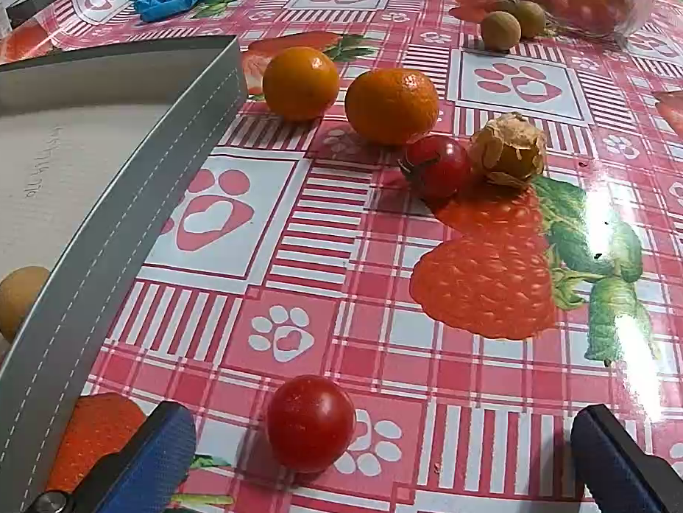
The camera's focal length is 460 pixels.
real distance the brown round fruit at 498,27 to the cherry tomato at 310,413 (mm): 239
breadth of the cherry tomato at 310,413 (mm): 21
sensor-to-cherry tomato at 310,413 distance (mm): 97
